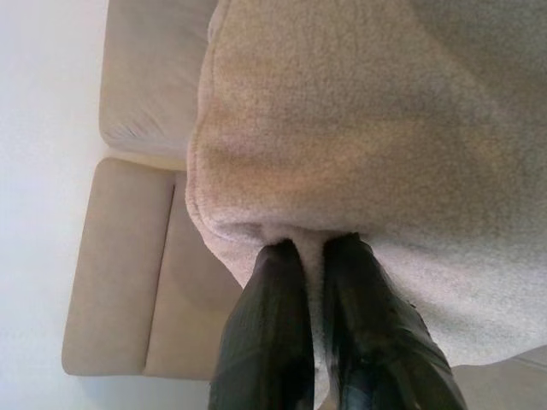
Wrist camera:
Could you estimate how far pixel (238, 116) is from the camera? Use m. around 0.081 m
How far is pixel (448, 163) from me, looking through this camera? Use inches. around 2.8 in
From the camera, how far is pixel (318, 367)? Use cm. around 7.7 cm
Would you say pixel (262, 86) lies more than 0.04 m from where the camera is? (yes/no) yes
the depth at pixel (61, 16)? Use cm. around 88.2 cm
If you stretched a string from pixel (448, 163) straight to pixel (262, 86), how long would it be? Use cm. around 4.4 cm
